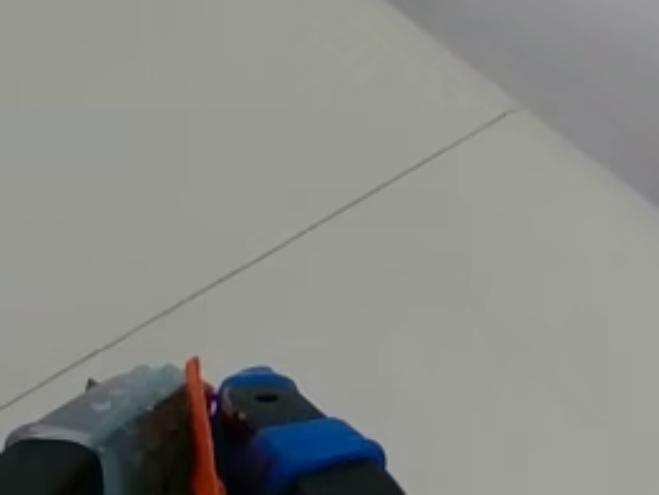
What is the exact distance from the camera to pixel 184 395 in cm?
12.3

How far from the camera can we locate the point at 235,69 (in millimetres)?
446

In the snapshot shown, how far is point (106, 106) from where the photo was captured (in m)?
0.403

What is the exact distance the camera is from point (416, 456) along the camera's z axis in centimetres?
32.6

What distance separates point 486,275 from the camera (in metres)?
0.400

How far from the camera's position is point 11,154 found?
368 millimetres

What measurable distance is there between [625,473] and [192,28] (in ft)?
0.876

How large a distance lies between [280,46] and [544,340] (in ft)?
0.608

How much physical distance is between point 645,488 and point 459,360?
3.17 inches

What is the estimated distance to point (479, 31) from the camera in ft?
2.172

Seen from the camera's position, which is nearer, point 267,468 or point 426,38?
point 267,468

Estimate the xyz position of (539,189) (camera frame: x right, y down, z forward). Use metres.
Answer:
(0.094, -0.025, 0.451)

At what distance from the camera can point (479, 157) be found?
454mm

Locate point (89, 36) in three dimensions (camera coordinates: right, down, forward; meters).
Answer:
(-0.102, -0.089, 0.431)

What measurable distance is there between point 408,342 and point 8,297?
0.141 meters

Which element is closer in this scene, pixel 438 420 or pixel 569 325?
pixel 438 420

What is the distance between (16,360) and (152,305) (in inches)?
2.04

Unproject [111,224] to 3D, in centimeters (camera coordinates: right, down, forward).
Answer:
(-7.9, -0.8, 35.8)

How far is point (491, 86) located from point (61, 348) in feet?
0.891

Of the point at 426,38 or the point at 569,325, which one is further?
the point at 426,38

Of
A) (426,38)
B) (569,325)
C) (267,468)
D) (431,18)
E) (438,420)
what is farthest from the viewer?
(431,18)

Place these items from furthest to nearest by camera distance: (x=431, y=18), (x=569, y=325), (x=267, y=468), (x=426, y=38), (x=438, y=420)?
(x=431, y=18)
(x=426, y=38)
(x=569, y=325)
(x=438, y=420)
(x=267, y=468)

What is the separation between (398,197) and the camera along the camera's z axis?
0.417 m
